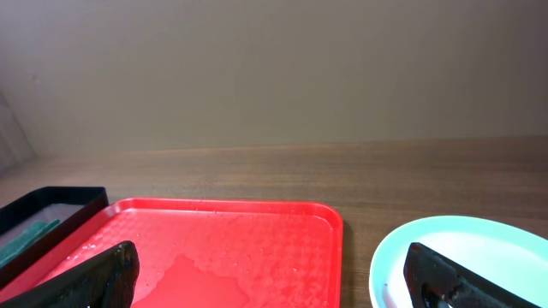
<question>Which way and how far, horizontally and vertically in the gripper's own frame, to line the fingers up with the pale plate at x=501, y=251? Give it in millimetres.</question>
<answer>236 right and 139 down</answer>
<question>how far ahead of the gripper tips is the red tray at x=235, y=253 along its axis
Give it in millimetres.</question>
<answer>198</answer>
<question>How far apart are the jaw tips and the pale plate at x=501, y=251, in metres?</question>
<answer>0.310</answer>
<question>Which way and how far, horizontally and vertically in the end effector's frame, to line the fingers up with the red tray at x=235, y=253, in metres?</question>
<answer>0.048 left and 0.194 down</answer>
